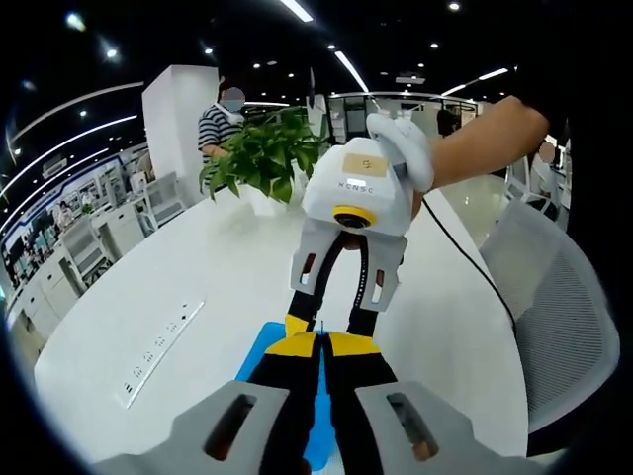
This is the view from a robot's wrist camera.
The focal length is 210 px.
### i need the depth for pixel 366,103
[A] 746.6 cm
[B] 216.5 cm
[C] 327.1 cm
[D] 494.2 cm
D

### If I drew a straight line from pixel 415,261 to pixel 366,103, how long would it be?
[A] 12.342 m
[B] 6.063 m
B

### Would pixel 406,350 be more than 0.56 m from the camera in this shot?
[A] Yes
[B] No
B

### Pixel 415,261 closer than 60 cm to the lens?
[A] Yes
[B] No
A

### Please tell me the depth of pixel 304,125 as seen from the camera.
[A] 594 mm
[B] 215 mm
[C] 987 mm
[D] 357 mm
A

